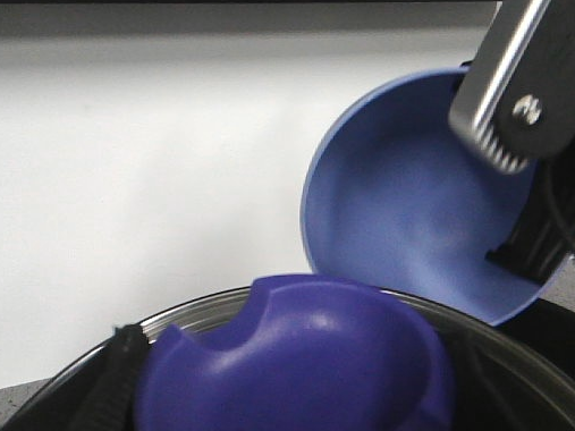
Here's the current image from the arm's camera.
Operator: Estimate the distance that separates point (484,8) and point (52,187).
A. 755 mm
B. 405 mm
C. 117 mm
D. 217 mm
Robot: B. 405 mm
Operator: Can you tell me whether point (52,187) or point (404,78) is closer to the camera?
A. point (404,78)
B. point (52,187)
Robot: A. point (404,78)
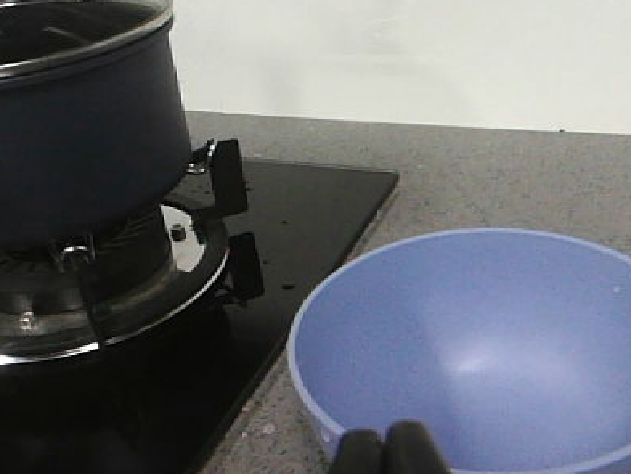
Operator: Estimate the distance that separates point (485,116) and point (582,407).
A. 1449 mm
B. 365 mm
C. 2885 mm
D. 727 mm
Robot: B. 365 mm
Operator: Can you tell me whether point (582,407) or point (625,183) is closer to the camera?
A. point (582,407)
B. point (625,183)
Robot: A. point (582,407)
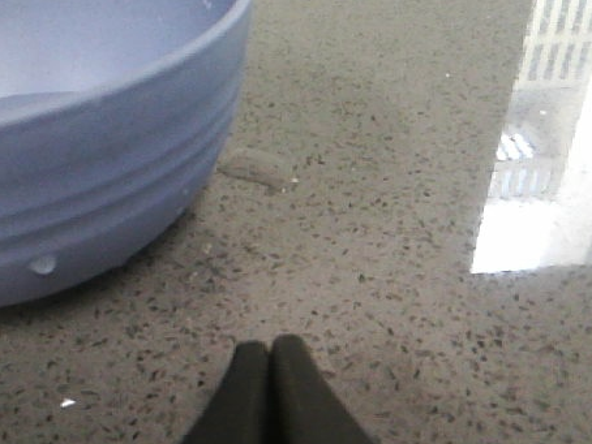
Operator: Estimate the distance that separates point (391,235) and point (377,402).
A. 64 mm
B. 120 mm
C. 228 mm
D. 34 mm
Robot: A. 64 mm
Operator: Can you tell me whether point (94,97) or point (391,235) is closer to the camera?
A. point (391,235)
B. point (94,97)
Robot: B. point (94,97)
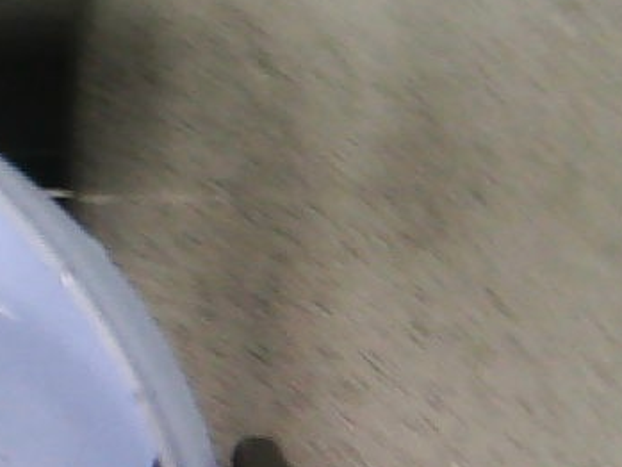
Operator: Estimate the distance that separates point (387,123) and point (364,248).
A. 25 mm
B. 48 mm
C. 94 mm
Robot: B. 48 mm
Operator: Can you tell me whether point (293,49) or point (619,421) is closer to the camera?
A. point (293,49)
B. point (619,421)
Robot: B. point (619,421)
